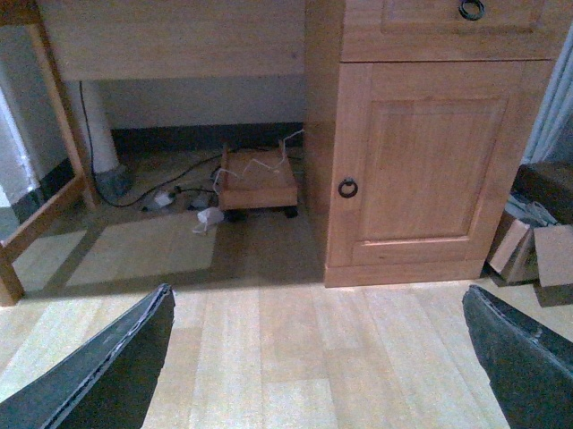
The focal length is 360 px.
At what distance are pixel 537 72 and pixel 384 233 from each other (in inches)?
17.15

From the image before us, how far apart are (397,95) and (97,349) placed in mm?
708

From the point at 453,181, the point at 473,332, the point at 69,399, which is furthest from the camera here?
the point at 453,181

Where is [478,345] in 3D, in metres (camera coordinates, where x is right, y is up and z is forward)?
(0.050, -0.033, 0.093)

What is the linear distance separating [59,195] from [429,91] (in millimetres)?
1127

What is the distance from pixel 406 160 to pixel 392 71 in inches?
7.31

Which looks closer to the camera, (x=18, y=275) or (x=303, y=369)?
(x=303, y=369)

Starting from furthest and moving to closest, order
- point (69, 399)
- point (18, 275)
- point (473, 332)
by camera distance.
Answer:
1. point (18, 275)
2. point (473, 332)
3. point (69, 399)

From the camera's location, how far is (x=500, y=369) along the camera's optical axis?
85 mm

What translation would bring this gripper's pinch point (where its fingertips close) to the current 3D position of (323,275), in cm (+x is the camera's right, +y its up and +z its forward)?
(8.9, -12.8, 84.2)

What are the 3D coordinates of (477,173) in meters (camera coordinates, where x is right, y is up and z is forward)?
(0.419, 0.099, 0.779)

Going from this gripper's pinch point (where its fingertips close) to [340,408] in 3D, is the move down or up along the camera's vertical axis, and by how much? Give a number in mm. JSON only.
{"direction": "down", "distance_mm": 318}

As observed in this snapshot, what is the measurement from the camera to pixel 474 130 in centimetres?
72.7

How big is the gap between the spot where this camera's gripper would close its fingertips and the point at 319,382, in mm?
651

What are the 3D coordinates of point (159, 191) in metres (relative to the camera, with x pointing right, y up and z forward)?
(-0.500, 0.107, 1.401)

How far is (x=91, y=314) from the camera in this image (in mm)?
841

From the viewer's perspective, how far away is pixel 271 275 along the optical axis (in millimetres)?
950

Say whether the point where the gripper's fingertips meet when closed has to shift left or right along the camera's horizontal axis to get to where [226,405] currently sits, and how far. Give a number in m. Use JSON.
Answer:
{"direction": "left", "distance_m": 0.118}

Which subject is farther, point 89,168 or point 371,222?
point 89,168

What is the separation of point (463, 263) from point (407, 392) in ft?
1.266

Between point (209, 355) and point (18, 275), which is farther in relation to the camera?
point (18, 275)

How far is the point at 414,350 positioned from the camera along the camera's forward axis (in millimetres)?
739

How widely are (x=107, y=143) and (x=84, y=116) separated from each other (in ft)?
0.445

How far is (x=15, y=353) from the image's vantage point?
2.446 feet

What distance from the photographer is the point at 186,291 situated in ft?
2.978

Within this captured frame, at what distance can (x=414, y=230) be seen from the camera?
0.838m

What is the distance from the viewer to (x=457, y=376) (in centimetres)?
68.5
